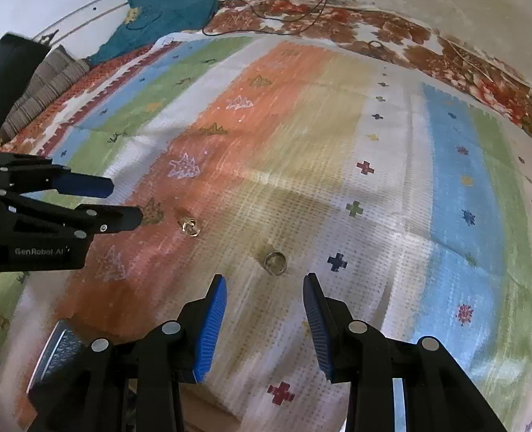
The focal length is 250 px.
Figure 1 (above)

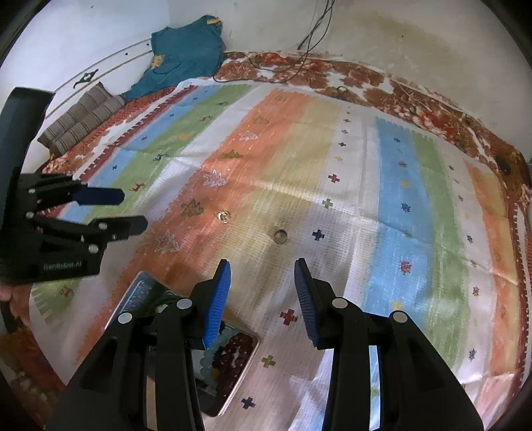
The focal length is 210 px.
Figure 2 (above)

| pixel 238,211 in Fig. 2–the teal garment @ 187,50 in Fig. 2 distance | 908 mm |
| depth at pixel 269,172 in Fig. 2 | 343 mm |
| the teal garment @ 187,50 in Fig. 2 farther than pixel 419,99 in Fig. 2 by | 149 mm |
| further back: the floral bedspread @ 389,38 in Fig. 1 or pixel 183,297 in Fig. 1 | The floral bedspread @ 389,38 in Fig. 1 |
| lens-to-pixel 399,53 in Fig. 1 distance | 440 mm |
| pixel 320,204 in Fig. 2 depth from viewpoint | 300 mm |
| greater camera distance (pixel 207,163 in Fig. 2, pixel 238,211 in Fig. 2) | Pixel 207,163 in Fig. 2 |
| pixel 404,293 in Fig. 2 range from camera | 218 mm |
